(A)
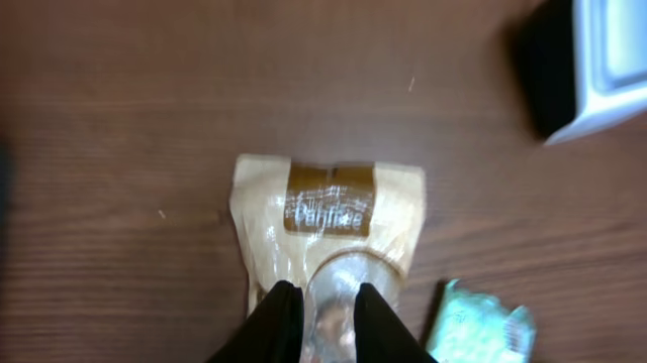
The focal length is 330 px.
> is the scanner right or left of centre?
Right
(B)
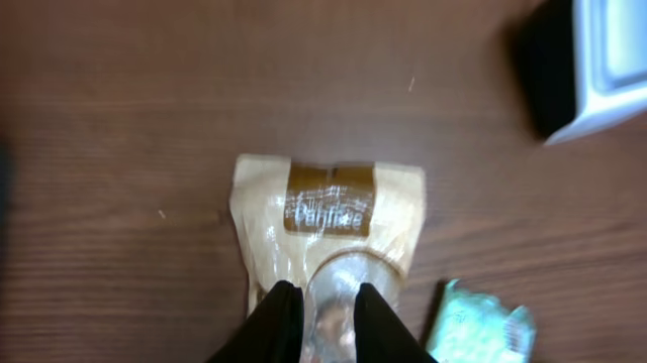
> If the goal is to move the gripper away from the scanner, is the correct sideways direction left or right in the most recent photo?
Left
